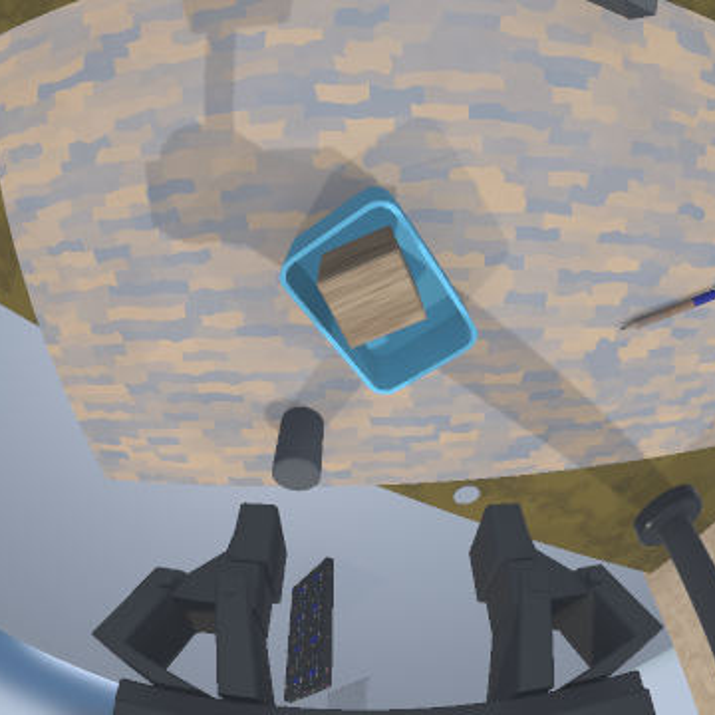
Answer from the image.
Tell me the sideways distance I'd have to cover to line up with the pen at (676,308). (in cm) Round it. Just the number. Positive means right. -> +23
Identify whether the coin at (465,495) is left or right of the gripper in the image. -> right
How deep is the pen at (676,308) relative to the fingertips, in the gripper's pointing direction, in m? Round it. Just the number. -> 0.18
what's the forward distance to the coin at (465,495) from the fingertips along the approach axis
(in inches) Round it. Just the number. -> 7
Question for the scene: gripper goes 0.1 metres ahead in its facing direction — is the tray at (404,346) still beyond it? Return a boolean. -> True
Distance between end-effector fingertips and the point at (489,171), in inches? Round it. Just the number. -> 8
